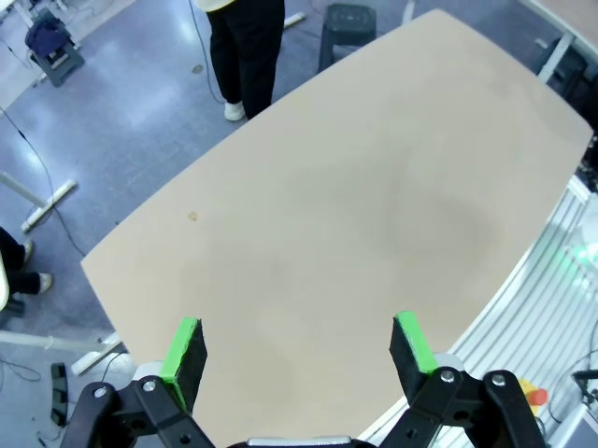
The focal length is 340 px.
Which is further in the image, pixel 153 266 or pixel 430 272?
pixel 153 266

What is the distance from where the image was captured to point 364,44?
1.515 metres

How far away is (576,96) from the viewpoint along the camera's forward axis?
169.5cm

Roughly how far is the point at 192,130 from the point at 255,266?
1.481 m

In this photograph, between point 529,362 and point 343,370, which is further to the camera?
point 529,362

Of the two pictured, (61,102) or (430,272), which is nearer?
(430,272)

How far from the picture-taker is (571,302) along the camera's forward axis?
644 mm

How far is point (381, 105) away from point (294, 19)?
1878mm

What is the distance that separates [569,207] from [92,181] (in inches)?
89.04

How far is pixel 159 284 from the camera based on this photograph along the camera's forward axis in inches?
23.35

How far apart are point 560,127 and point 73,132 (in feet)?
8.570

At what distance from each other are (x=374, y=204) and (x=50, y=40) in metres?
2.834

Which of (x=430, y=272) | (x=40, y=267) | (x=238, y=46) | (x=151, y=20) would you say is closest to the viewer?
(x=430, y=272)

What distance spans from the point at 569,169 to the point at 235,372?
0.854 meters

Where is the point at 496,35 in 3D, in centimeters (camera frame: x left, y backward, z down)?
(-158.0, -203.9, -155.1)

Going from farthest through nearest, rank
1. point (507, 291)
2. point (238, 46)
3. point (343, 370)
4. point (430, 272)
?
point (238, 46)
point (507, 291)
point (430, 272)
point (343, 370)

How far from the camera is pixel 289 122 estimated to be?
2.285 feet

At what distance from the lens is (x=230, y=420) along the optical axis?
502 mm

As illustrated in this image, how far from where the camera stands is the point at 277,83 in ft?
6.311

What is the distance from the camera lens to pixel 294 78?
6.341 ft

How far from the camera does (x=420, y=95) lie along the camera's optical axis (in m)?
0.704

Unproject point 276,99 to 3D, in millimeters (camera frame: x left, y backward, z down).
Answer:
(125, -1877, -763)

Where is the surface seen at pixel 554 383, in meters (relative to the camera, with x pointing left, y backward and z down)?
(-0.618, -0.584, 0.368)
